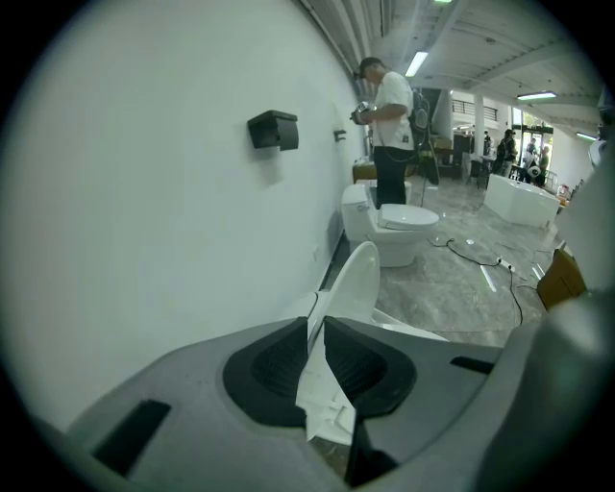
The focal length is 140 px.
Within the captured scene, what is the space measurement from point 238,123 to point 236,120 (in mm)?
11

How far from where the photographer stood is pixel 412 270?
107.7 cm

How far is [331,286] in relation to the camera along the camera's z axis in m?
1.15

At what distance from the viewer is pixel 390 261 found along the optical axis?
1131 mm

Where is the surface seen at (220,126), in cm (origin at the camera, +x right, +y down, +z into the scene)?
(-25.3, -33.1, 29.4)

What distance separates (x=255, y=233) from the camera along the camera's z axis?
18.45 inches

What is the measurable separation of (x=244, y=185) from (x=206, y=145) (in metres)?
0.16

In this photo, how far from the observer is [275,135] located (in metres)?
0.39

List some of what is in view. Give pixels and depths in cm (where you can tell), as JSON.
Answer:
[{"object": "black paper holder", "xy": [274, 130], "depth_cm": 38.3}, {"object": "thin white lid", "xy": [356, 283]}]

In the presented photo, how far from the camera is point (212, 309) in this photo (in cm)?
33.2

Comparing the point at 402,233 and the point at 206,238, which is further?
the point at 402,233

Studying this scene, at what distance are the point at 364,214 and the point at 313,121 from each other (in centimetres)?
72.2

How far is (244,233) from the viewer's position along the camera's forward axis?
1.407ft

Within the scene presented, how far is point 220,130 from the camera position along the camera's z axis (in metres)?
0.30

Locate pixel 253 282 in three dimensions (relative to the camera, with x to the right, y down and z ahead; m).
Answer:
(-0.203, 0.127, 0.472)

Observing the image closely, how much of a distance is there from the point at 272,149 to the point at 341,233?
4.003ft

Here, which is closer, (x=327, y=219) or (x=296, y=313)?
(x=296, y=313)

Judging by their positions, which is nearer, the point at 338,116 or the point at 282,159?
the point at 282,159
